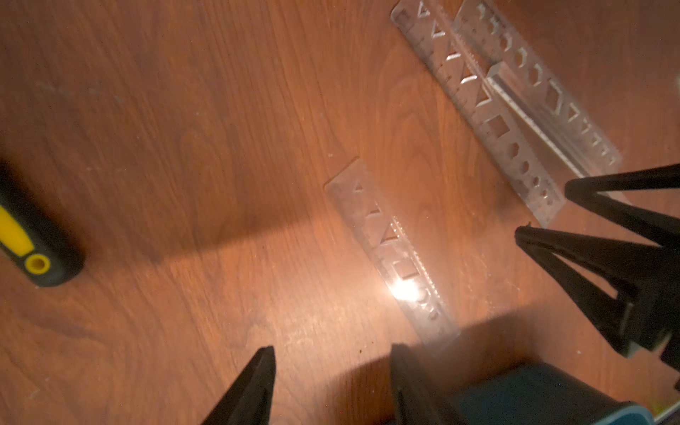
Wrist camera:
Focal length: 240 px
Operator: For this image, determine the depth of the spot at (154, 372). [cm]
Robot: About 14.4 cm
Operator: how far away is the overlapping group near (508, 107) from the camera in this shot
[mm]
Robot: About 184 mm
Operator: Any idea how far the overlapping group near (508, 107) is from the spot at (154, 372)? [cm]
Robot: About 29.9 cm
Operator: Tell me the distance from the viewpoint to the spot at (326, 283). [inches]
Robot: About 6.5 in
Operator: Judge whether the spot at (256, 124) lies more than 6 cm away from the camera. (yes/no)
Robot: Yes
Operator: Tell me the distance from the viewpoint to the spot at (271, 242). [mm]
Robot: About 152 mm
